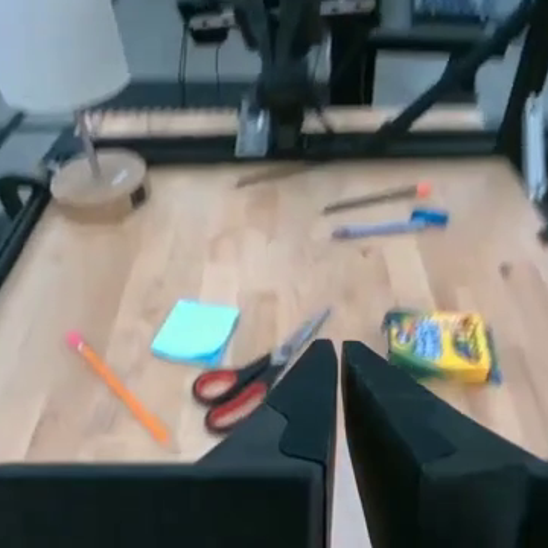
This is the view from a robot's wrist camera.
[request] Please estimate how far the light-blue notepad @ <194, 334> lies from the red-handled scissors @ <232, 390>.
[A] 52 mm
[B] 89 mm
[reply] [B] 89 mm
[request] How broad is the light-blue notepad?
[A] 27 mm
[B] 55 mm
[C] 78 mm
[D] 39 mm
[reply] [C] 78 mm
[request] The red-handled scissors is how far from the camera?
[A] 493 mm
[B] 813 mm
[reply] [A] 493 mm
